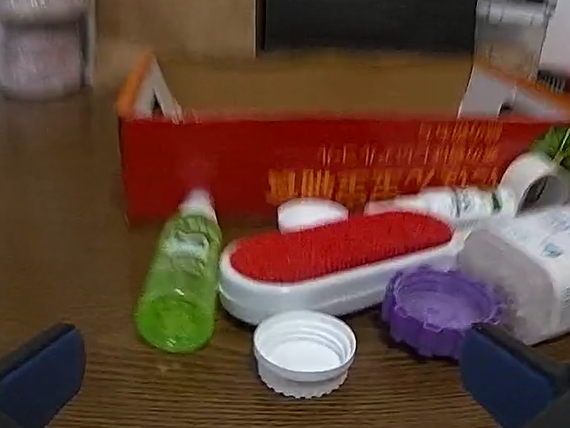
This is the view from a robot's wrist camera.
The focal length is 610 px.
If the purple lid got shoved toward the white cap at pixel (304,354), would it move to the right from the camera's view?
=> No.
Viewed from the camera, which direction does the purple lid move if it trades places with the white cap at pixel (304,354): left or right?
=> Left.
